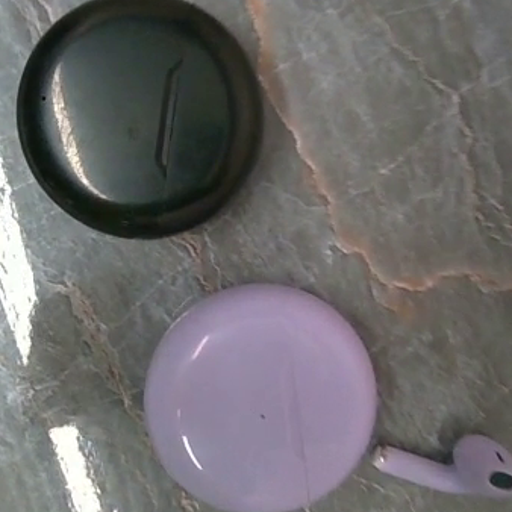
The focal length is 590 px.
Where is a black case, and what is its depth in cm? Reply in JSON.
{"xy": [140, 112], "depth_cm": 11.4}
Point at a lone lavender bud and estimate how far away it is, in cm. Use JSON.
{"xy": [446, 467], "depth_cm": 14.1}
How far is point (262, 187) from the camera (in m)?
0.135
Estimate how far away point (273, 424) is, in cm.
12.1
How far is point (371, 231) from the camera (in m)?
0.138
